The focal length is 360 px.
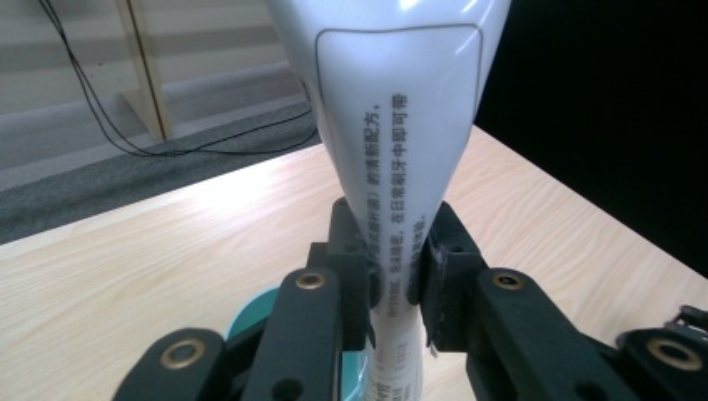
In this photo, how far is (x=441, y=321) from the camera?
3.15 inches

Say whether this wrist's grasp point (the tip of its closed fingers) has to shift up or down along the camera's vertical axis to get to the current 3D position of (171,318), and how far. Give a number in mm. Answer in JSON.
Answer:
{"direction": "down", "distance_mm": 96}

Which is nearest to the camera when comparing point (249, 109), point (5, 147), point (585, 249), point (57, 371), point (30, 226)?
point (57, 371)

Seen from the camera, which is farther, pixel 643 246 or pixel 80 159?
pixel 80 159

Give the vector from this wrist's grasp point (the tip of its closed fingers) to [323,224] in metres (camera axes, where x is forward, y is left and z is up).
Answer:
(0.306, 0.046, -0.020)

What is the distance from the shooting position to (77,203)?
1.16 m

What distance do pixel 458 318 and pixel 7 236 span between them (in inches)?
55.56

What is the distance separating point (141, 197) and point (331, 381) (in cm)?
137.3

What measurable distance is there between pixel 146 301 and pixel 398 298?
0.31 m

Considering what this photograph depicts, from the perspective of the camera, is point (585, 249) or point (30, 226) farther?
point (30, 226)

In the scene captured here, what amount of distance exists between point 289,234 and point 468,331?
33.7cm

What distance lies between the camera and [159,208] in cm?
39.9

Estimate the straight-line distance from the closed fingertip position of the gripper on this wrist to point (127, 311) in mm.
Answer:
303

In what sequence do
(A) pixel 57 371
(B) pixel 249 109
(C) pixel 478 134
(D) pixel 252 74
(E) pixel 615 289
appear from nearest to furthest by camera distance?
(A) pixel 57 371 → (E) pixel 615 289 → (C) pixel 478 134 → (B) pixel 249 109 → (D) pixel 252 74

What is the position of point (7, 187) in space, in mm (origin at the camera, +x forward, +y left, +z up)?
(1159, 1117, 41)

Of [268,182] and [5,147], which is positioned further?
[5,147]

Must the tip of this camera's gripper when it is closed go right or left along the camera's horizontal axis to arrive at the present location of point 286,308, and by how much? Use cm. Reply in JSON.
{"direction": "left", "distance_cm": 2.2}

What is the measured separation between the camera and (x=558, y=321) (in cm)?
6.1

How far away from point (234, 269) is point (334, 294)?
0.32m

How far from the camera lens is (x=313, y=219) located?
42.2 cm

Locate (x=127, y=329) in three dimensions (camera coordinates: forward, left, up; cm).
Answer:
(30.4, 19.1, -10.9)

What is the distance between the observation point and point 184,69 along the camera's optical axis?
131.6 centimetres

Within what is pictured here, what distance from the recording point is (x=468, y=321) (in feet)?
0.26

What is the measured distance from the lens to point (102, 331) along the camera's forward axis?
300mm

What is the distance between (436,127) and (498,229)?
42.8 cm

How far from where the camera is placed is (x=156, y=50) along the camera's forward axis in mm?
1216

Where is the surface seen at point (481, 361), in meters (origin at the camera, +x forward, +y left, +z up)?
(0.072, -0.025, -0.032)
